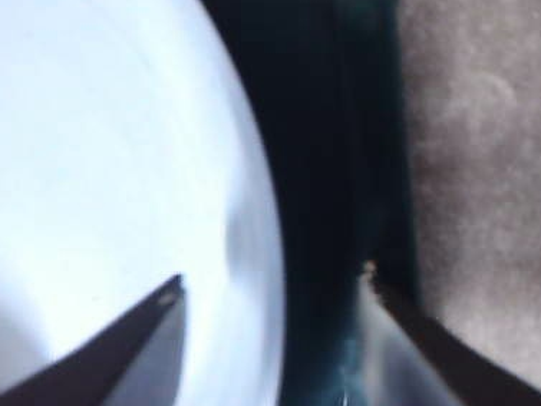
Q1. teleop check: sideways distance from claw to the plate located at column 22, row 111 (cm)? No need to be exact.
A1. left by 7

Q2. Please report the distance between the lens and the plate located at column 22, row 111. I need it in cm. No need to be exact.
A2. 17

